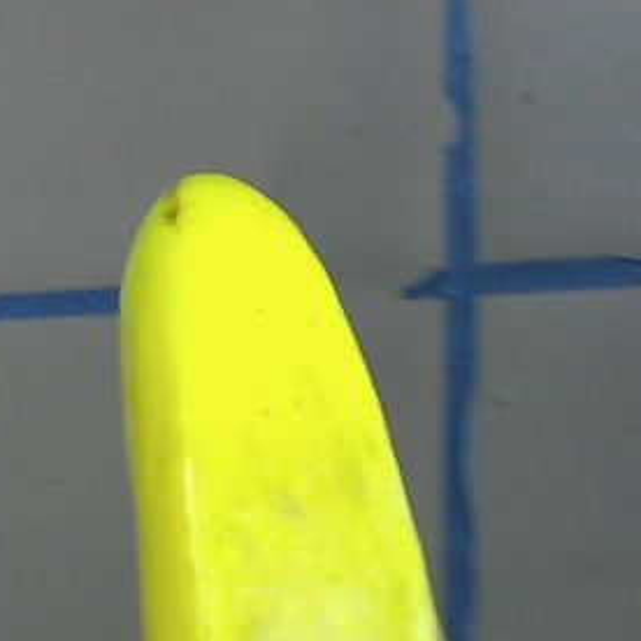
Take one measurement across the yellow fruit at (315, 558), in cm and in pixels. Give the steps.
True size ≈ 3.6 cm
Edges: (143, 570), (418, 551)
Size in pixels = √((418 - 143)² + (570 - 551)²) = 276 px
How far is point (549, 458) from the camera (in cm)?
30.9
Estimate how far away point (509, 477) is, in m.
0.313
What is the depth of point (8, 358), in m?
0.390
